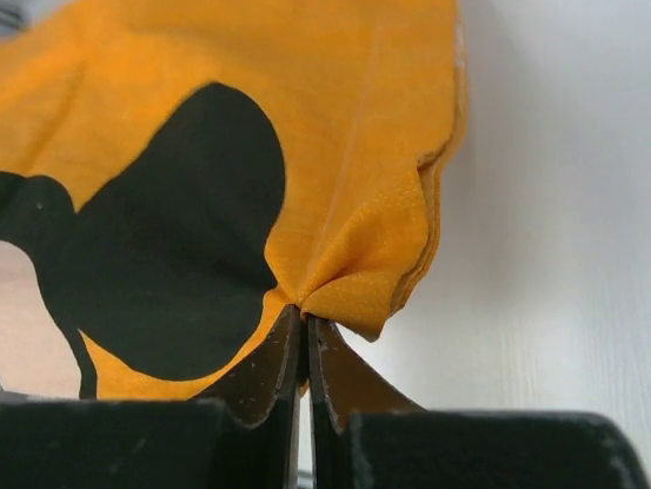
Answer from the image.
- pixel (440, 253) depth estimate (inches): 14.2
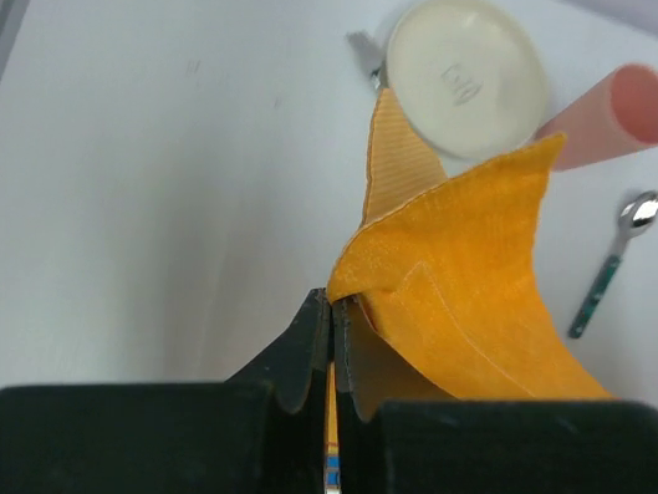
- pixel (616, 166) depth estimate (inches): 24.9
